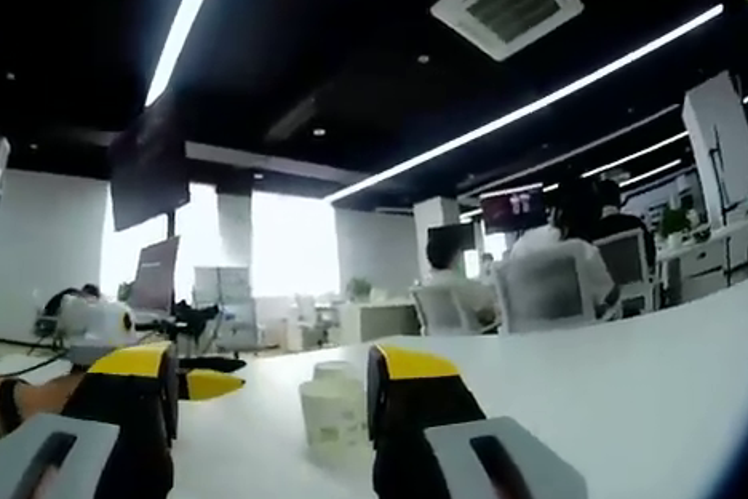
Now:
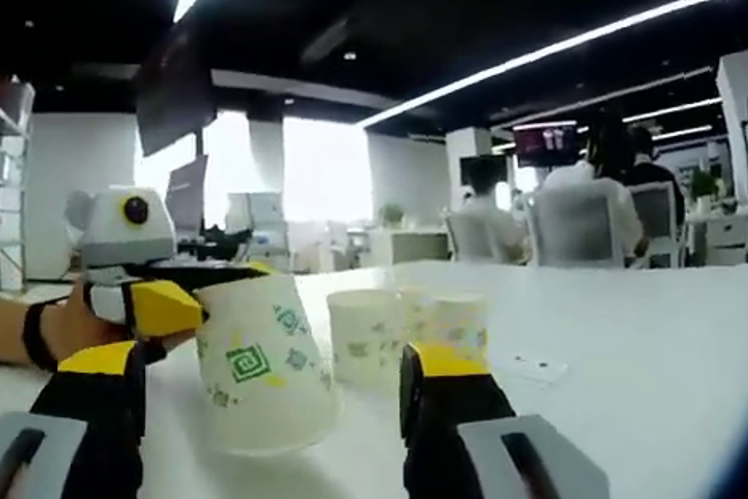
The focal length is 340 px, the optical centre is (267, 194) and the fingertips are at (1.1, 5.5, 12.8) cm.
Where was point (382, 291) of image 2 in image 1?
[352, 381]
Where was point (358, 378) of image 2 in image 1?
[329, 458]
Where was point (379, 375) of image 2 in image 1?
[349, 454]
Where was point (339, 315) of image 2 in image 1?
[311, 404]
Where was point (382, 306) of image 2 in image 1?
[352, 396]
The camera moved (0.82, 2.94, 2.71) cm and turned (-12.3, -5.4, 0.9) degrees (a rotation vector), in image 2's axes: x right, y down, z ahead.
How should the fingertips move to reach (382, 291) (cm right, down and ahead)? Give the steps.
Match in image 1: (352, 381)
Lens distortion: too large to triangulate
Depth by eye ~ 31.6 cm
Right of the camera ~ 11.5 cm
Down from the camera ~ 9.8 cm
Offset = (right, down, depth) - fingertips = (11.5, 9.8, 31.6) - (1.1, 5.5, 12.8) = (10.4, 4.3, 18.8) cm
If I closed now, would that point be between the fingertips? no
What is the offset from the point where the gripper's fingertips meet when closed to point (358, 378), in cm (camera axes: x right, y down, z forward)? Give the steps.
Match in image 1: (329, 458)
Lens distortion: too large to triangulate
Depth by eye ~ 26.8 cm
Right of the camera ~ 8.3 cm
Down from the camera ~ 16.7 cm
Offset = (right, down, depth) - fingertips = (8.3, 16.7, 26.8) - (1.1, 5.5, 12.8) = (7.2, 11.2, 14.0) cm
If I closed now, would that point be between the fingertips? no
